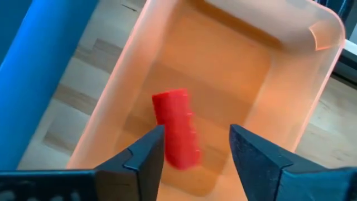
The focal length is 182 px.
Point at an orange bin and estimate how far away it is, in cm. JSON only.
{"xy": [251, 73], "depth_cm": 18.2}
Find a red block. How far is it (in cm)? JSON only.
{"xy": [177, 129], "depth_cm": 14.4}
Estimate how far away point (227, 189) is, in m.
0.187
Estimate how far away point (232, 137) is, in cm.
9.9
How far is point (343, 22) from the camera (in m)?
0.141
